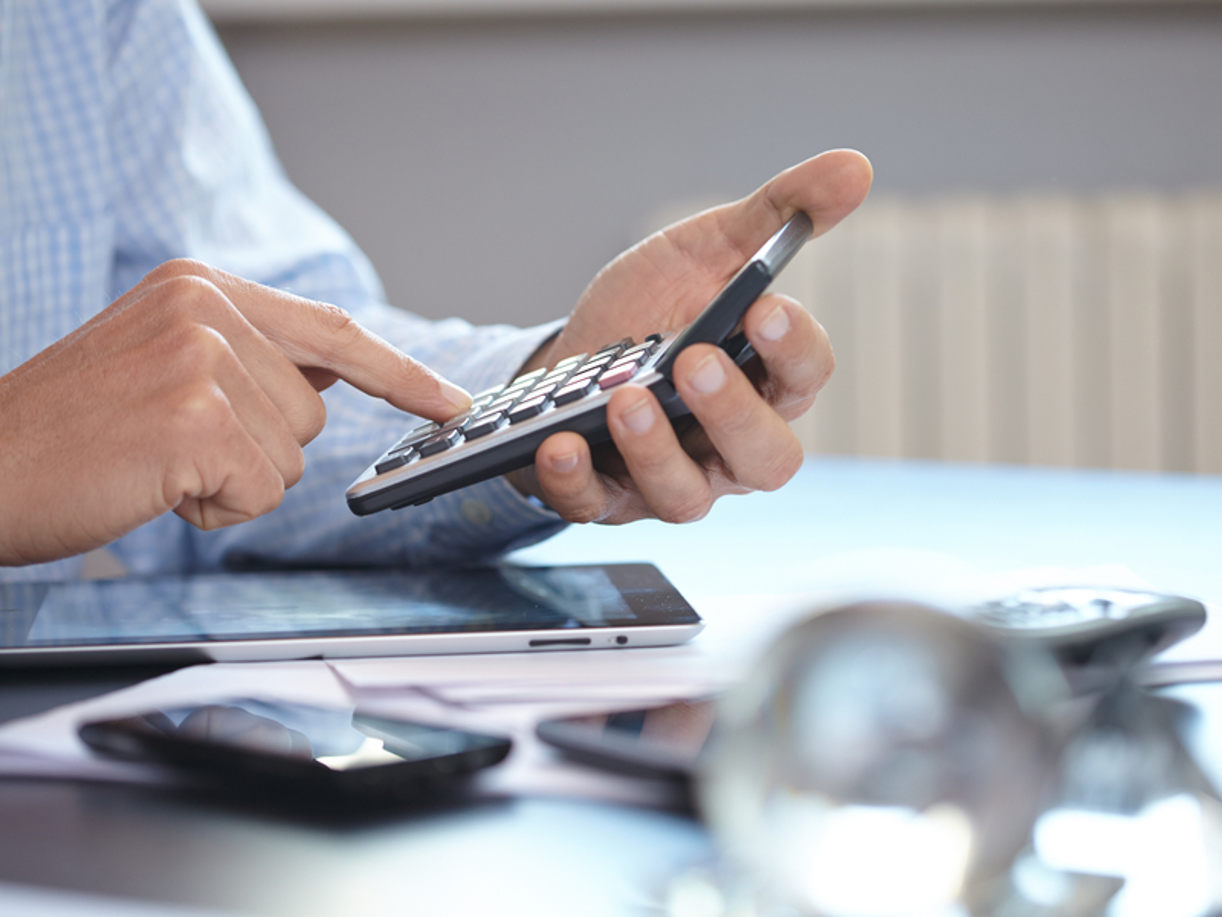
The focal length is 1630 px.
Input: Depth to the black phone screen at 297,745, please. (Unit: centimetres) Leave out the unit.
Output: 39.3
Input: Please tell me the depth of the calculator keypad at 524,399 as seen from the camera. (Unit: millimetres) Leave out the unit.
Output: 552
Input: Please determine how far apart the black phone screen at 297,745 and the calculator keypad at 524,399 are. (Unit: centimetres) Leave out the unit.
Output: 18.8
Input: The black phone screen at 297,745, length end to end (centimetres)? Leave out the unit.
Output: 10.2
